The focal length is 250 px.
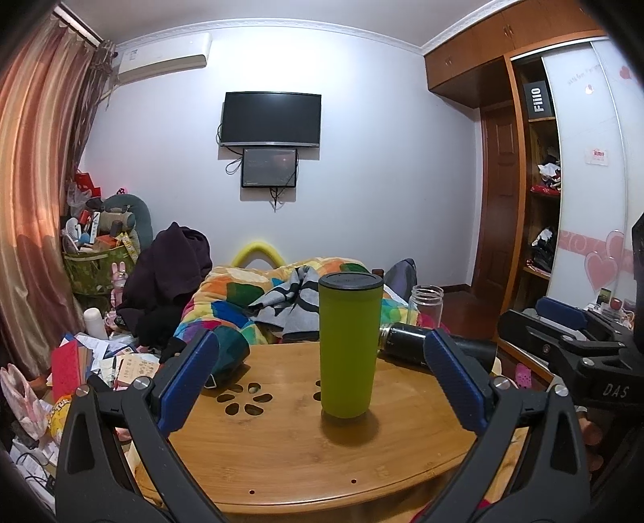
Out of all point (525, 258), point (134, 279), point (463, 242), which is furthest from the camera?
point (463, 242)

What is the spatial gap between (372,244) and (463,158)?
4.511ft

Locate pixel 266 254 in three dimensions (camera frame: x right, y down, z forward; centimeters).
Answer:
(-43.3, -4.7, 187.7)

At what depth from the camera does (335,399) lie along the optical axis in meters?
0.24

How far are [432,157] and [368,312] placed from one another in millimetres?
2270

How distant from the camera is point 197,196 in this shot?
1650 millimetres

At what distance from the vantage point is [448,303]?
223.5cm

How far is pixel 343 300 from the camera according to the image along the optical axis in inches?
8.64

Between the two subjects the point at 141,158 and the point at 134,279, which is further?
the point at 141,158

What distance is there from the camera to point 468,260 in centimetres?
239.1

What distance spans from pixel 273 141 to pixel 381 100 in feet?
3.32

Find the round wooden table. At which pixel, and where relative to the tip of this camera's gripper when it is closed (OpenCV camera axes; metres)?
[306, 454], offset (-0.017, 0.174, 0.074)

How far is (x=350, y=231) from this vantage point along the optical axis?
2002 millimetres

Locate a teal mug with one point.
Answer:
(225,353)

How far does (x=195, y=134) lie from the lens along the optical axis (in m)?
1.52

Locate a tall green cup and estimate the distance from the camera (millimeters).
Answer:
(349,345), 227 millimeters

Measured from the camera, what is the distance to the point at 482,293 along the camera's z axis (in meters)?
2.20

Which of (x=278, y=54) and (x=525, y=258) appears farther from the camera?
(x=278, y=54)

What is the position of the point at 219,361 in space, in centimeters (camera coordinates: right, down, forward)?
(-14.3, 14.1, 30.1)

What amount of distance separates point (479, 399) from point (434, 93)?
268.6 centimetres
